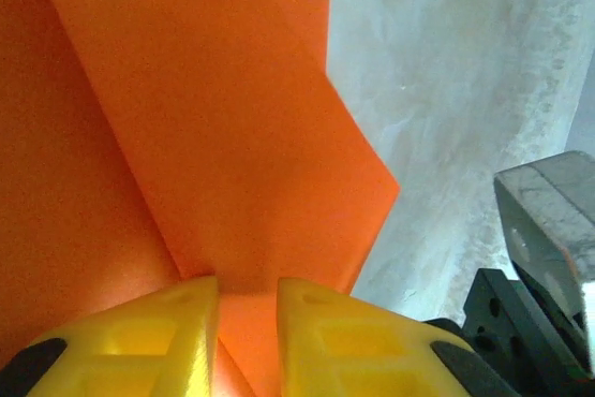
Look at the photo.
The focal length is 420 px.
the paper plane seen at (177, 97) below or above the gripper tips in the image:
above
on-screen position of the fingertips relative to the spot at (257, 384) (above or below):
above
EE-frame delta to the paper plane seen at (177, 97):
left 0.5 inches / up 1.8 inches / forward 0.2 inches
